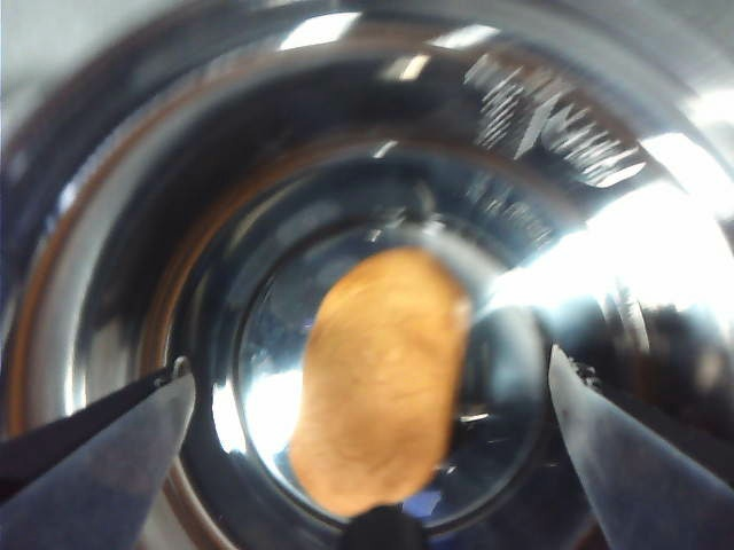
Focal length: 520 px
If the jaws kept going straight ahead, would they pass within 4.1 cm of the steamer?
No.
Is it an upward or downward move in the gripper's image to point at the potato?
Head down to aim at the potato.
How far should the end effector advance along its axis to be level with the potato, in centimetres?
Around 2 cm forward.
